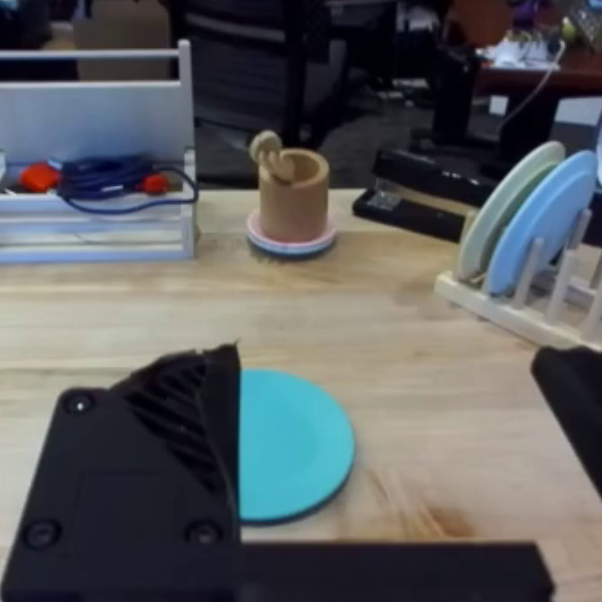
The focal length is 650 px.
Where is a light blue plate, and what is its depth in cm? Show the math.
Pixel: (550, 210)
Edges: (494, 294), (592, 155)
Size in the image = √((592 - 494)² + (294 - 155)²) = 170 px
True size ≈ 11.1 cm
Distance from the camera = focal length × true size / size in the image = 650 × 11.1 / 170 = 42.4 cm
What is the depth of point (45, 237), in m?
0.568
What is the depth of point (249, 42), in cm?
183.3
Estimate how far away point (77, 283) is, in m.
0.529
